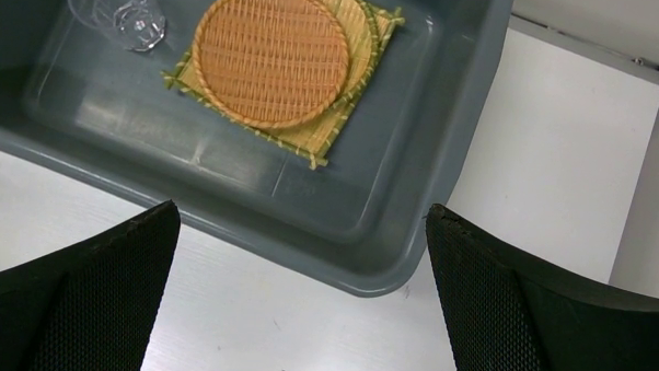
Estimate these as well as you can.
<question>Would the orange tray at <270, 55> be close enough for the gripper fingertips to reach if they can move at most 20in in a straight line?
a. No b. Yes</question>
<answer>b. Yes</answer>
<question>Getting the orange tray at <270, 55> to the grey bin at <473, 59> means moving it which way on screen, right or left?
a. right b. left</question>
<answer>a. right</answer>
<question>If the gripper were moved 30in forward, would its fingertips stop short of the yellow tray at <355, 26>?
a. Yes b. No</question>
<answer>b. No</answer>
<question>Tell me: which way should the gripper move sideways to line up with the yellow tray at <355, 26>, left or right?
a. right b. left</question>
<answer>a. right</answer>
